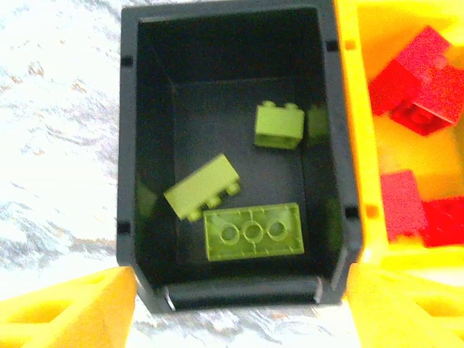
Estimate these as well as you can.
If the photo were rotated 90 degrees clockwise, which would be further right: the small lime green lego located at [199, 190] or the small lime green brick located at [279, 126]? the small lime green brick
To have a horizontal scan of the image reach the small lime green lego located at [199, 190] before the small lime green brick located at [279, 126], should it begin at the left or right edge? left
